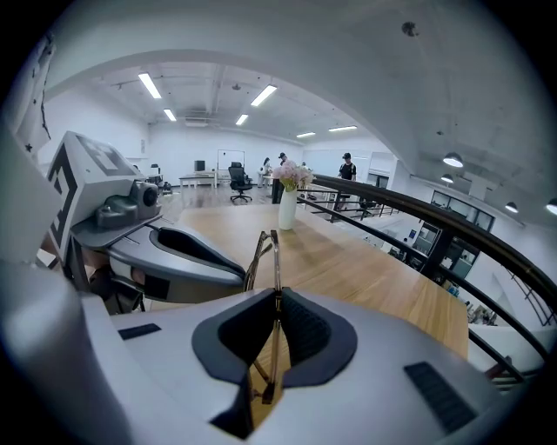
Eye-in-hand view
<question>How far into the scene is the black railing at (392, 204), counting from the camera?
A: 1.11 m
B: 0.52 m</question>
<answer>B</answer>
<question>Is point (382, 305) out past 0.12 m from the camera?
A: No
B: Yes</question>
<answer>B</answer>
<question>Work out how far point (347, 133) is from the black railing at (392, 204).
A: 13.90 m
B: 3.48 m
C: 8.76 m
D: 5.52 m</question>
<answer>D</answer>
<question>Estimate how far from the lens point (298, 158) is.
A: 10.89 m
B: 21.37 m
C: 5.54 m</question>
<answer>C</answer>
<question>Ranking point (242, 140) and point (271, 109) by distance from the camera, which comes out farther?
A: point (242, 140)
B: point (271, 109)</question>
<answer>A</answer>
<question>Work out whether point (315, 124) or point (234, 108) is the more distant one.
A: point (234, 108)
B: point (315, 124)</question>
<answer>B</answer>
